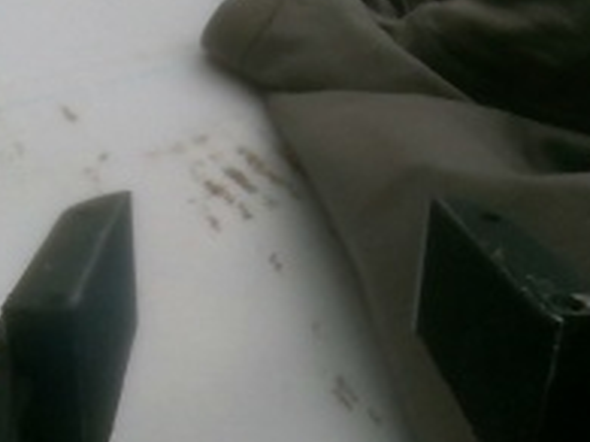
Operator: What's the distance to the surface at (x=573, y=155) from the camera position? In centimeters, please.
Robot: 23.7 centimetres
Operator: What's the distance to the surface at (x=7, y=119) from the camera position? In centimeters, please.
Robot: 20.2 centimetres
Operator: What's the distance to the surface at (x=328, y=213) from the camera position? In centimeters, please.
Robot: 22.3 centimetres
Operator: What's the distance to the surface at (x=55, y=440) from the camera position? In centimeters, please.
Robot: 7.1 centimetres
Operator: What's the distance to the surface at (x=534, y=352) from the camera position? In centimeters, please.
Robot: 7.5 centimetres
